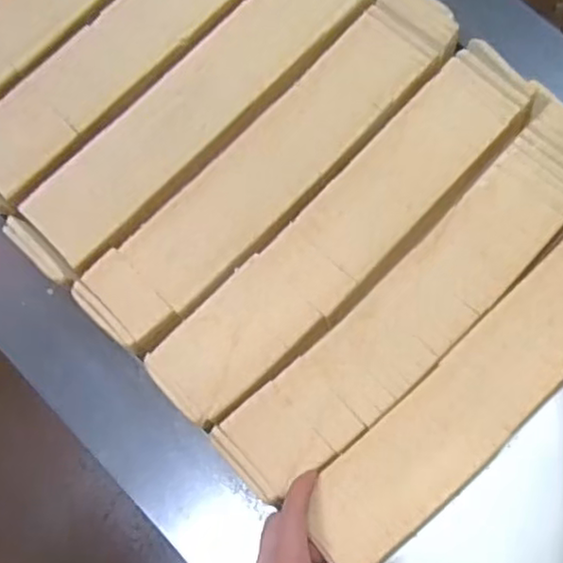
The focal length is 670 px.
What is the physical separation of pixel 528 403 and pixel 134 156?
0.377m

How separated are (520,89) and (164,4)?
0.319m

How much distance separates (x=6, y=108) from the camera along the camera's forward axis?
0.638m

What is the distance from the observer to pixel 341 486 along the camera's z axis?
46.7cm

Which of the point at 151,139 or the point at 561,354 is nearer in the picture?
the point at 561,354

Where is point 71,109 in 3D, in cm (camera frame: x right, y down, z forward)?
(-17.1, -14.0, 62.5)

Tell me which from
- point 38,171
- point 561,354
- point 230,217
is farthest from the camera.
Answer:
point 38,171

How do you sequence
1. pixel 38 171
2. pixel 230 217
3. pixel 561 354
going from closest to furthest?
1. pixel 561 354
2. pixel 230 217
3. pixel 38 171

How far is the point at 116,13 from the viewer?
65.8 centimetres

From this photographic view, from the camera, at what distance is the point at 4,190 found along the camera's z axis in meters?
0.611

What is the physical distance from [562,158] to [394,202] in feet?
0.461

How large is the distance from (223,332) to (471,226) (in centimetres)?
21.0

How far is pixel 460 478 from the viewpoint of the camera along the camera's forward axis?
0.455 metres

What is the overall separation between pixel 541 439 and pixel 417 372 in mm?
125

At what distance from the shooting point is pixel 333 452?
48.1 centimetres

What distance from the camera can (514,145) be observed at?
21.17 inches

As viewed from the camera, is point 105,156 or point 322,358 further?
point 105,156

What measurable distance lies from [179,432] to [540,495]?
298mm

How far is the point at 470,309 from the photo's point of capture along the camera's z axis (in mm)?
497

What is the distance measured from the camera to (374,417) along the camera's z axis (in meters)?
0.483

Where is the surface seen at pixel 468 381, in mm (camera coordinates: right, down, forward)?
(140, 75, 478)

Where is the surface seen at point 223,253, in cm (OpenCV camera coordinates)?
(-4.2, -1.9, 55.1)
